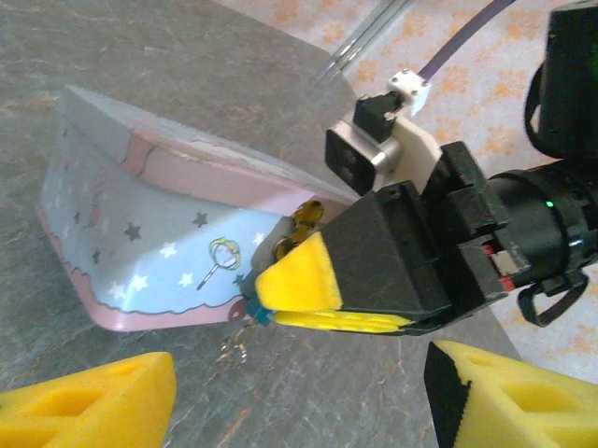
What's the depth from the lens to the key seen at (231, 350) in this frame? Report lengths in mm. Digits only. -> 269
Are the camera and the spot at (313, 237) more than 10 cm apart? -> Yes
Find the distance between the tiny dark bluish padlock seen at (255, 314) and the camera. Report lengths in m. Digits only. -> 0.165
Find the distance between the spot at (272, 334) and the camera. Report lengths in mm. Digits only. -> 301
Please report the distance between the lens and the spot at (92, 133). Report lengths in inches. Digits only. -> 5.8
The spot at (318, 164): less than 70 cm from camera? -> Yes
